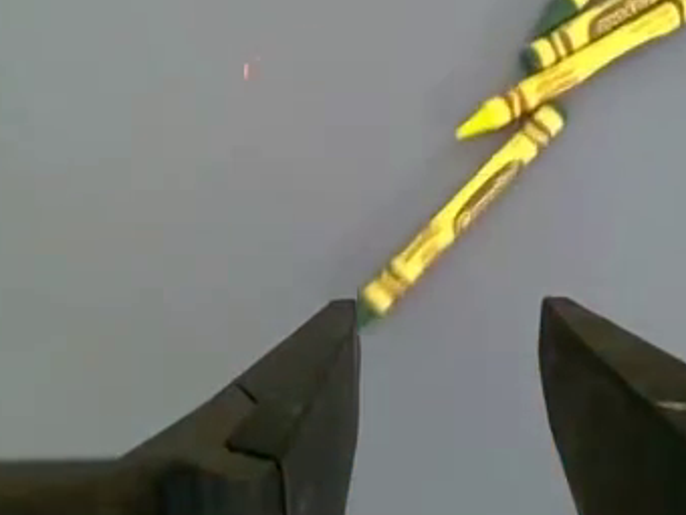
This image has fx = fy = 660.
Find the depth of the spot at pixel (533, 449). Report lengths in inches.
Around 7.4 inches.
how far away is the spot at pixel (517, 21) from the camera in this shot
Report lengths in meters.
Estimated at 0.191 meters.
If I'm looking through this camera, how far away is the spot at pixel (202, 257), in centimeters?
Estimated at 19.2 centimeters.
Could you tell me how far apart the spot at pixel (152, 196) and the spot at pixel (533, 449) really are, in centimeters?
Around 13.3 centimeters, point to point.
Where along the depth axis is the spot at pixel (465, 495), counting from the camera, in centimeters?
Approximately 18.9 centimeters.
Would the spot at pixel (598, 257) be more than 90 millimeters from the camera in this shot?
yes
